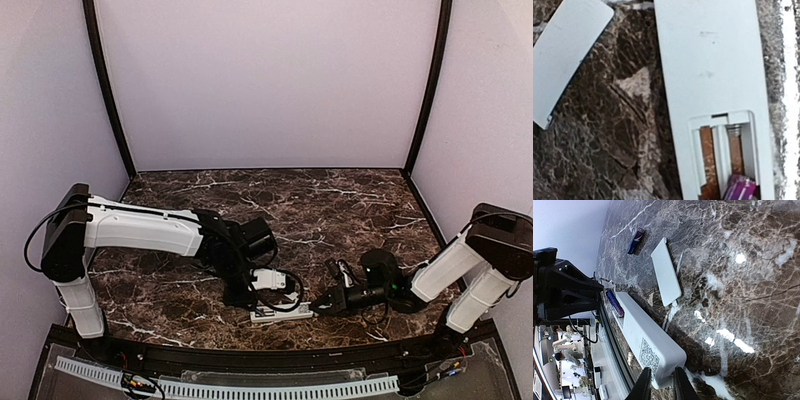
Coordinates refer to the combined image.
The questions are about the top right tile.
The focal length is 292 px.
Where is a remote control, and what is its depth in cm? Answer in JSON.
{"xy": [710, 60], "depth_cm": 9.8}
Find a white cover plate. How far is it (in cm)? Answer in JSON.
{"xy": [559, 55], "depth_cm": 11.2}
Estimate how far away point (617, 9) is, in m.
0.113
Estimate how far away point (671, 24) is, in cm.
9.5
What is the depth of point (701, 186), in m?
0.111
